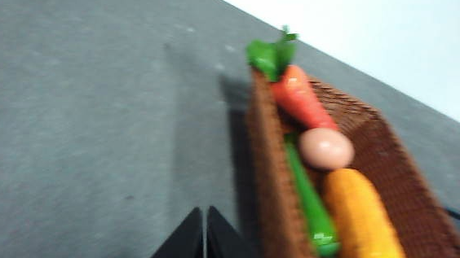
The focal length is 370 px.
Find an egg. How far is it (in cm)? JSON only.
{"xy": [326, 148], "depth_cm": 37.3}
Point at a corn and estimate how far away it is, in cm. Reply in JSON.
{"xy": [366, 235], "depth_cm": 28.1}
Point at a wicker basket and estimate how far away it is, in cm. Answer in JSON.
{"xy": [415, 176], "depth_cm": 38.3}
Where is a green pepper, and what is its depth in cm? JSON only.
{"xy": [309, 197], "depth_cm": 30.2}
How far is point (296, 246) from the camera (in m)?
0.225
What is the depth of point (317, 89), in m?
0.443
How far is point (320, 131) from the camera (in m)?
0.386
